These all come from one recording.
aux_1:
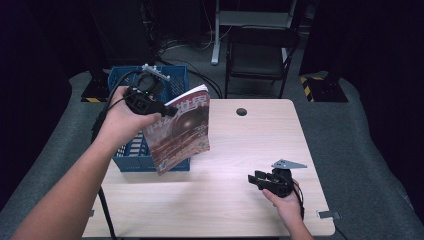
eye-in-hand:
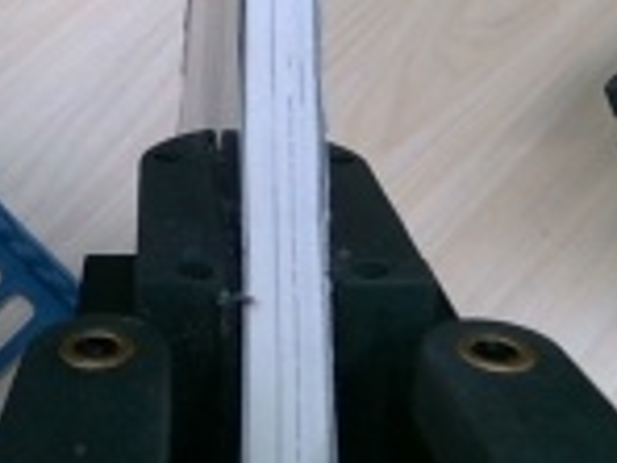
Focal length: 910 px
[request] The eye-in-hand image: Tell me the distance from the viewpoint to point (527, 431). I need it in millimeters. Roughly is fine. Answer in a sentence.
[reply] It's about 68 millimetres away.
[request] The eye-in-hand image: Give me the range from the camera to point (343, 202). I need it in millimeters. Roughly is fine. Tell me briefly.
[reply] Around 99 millimetres.
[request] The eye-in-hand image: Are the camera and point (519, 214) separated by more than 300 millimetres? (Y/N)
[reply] Y
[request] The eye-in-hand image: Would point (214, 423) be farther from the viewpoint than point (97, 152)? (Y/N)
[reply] N
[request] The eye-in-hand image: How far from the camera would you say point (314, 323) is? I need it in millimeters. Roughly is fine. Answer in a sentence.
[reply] That's 76 millimetres.
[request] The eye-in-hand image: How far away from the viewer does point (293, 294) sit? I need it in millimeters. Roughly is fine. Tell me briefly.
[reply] About 77 millimetres from the camera.
